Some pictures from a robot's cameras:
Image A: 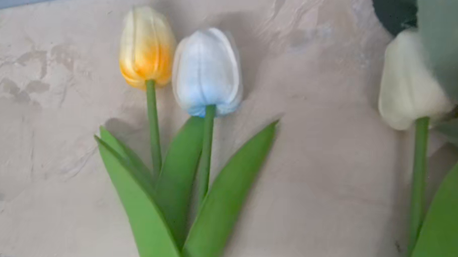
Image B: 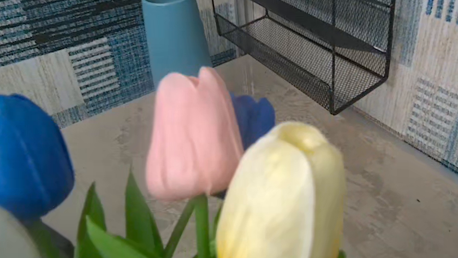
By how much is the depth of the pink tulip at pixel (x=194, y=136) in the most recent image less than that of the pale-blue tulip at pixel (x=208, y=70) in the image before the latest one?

4.1 centimetres

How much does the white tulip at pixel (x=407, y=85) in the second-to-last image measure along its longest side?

around 3.4 centimetres

